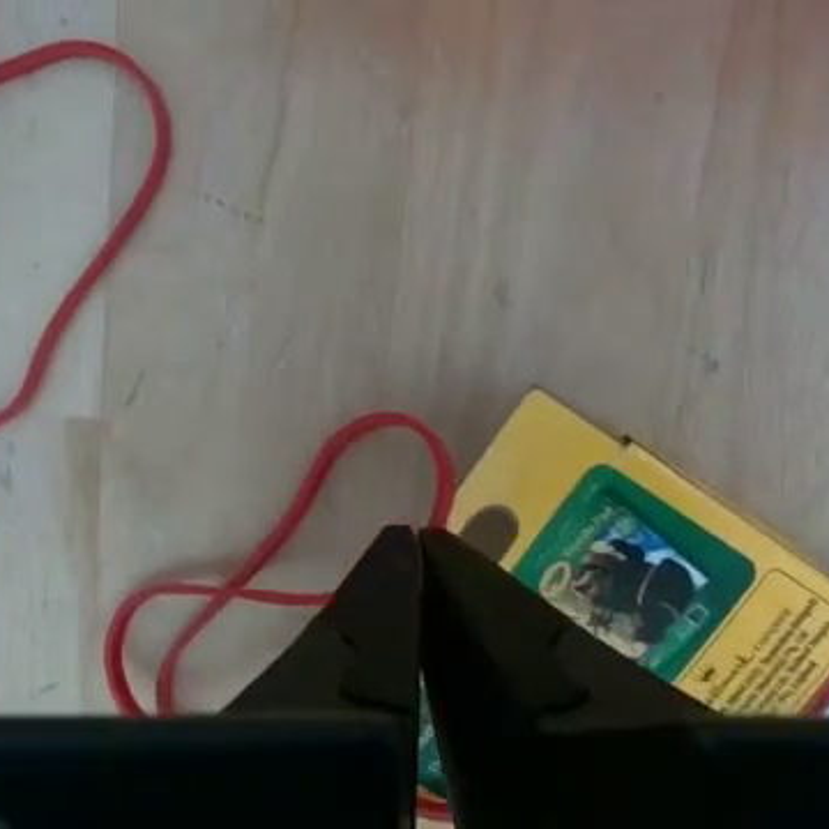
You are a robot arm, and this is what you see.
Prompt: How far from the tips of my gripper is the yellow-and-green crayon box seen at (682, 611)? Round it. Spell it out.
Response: two inches

